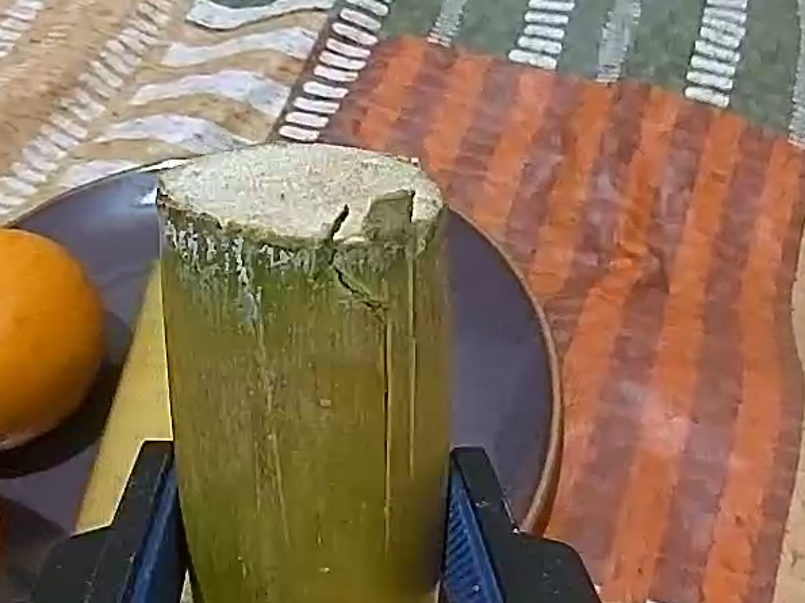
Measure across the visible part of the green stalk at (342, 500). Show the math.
Real size ≈ 3.2 cm
Edge pixels: (182, 508), (444, 496)
Size in pixels = √((444 - 182)² + (508 - 496)²) = 262 px
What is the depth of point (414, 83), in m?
0.293
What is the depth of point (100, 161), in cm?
30.0
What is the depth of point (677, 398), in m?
0.197
